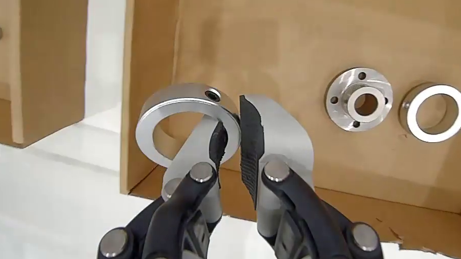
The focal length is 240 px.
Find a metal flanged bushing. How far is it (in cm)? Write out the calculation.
Pixel: (359, 96)
Edge pixels: (325, 99), (392, 99)
Apparent span = 392 - 325 = 67 px
Physical span ≈ 5.5 cm
Distance = focal length × physical span / apparent span = 240 × 5.5 / 67 = 19.7 cm
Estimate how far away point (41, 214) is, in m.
0.285
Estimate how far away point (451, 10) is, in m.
0.185
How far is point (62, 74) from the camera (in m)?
0.209
